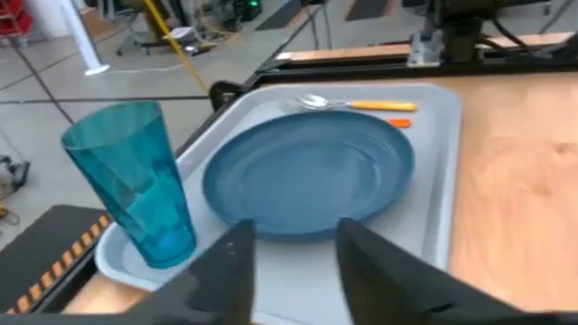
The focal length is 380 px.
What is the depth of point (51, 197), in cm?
232.5
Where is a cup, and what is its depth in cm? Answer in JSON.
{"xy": [130, 197], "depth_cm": 34.4}
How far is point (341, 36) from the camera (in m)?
3.336
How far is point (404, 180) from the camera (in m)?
0.397
